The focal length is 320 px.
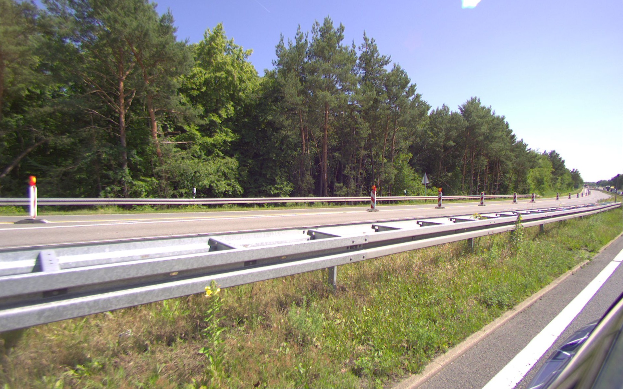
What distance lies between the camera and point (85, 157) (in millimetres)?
21084

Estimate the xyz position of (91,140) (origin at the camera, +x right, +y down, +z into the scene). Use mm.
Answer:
(-14869, -3331, 22157)

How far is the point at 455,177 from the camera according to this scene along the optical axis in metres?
47.0

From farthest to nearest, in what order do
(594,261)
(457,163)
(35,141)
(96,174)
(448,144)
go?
(457,163) > (448,144) > (35,141) > (96,174) > (594,261)

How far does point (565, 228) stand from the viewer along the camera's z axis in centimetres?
1047

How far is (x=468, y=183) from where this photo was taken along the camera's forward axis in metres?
58.3

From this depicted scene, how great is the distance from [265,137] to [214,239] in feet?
83.0

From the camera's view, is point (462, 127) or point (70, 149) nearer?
point (70, 149)

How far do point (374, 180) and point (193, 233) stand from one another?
30.3 m

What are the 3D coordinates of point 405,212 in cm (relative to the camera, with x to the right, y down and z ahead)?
(545, 117, 1795)

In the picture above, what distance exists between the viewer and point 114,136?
26155mm

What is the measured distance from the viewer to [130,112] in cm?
2190

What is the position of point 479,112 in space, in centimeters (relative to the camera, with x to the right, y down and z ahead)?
(2523, -1102, 4731)

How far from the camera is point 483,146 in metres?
54.5

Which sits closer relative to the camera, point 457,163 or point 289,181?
point 289,181

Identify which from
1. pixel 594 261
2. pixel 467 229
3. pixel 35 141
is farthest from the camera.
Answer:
pixel 35 141

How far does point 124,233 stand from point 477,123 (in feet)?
164

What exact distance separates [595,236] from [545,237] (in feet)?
9.53

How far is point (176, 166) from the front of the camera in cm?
2254

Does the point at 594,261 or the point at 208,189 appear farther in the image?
the point at 208,189

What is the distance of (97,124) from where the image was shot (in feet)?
84.5

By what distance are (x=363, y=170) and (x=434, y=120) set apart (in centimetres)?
1409

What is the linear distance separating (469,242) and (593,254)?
13.8 feet
